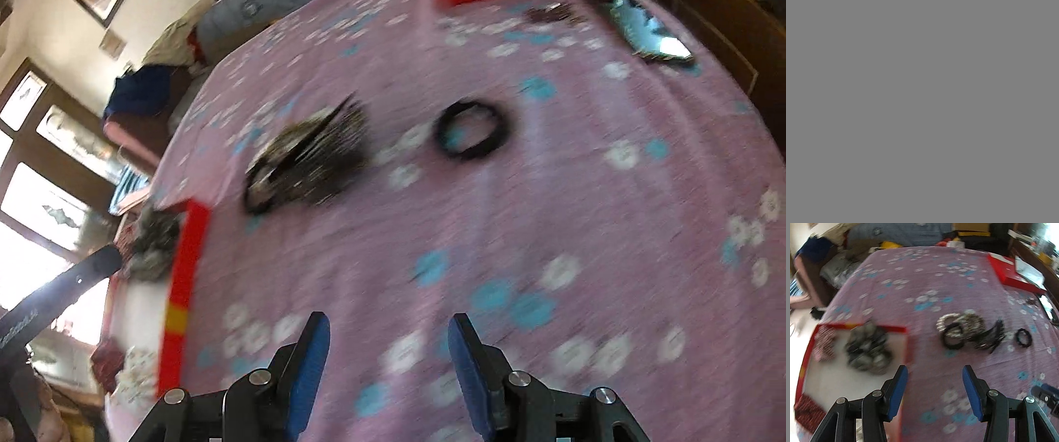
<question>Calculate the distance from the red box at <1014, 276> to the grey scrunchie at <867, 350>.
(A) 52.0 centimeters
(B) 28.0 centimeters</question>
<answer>(A) 52.0 centimeters</answer>
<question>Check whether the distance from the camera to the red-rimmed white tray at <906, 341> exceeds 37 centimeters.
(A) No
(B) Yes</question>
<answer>(A) No</answer>
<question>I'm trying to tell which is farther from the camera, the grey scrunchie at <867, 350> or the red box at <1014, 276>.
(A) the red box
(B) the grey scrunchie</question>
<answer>(A) the red box</answer>
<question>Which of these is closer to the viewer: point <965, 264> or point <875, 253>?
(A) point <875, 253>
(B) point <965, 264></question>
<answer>(B) point <965, 264></answer>
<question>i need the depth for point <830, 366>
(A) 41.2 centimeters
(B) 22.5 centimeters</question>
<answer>(B) 22.5 centimeters</answer>
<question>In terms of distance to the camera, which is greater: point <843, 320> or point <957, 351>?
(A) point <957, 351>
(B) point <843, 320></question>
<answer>(B) point <843, 320></answer>
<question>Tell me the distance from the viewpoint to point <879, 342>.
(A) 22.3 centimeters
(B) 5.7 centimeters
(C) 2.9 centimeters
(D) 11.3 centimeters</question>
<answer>(A) 22.3 centimeters</answer>
